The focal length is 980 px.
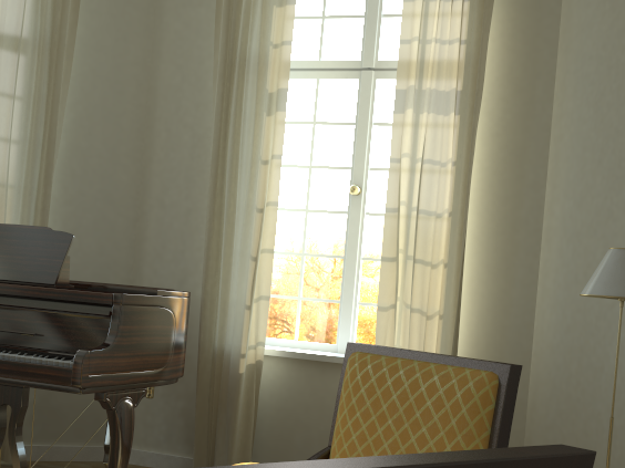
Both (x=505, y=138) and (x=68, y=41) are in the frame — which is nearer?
(x=505, y=138)

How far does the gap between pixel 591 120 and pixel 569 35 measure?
1.88ft

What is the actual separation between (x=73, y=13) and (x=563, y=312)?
354 cm

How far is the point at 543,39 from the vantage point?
18.6 ft

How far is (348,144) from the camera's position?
6.43 m

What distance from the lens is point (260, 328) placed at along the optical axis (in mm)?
6019

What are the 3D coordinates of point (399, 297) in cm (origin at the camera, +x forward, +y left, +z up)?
(580, -52, -37)

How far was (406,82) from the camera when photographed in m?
5.79

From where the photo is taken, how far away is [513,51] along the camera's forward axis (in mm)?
5745

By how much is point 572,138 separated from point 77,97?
10.4 feet

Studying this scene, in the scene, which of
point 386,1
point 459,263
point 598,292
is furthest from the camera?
point 386,1

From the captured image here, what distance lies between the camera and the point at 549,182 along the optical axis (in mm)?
5578

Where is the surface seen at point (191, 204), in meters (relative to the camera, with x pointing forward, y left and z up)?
(6.47, 0.79, 0.19)

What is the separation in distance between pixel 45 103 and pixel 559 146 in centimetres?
316

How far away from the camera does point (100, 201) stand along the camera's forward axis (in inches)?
257

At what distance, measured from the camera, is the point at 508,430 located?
250 centimetres

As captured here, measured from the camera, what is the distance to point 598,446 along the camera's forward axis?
4916mm

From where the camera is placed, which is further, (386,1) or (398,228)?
(386,1)

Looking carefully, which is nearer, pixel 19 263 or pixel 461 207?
pixel 19 263

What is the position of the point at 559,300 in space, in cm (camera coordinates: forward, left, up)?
(537, -136, -37)

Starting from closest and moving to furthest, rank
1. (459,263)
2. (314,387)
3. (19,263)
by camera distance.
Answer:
(19,263)
(459,263)
(314,387)

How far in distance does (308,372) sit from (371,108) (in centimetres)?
174

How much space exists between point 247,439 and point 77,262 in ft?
5.38
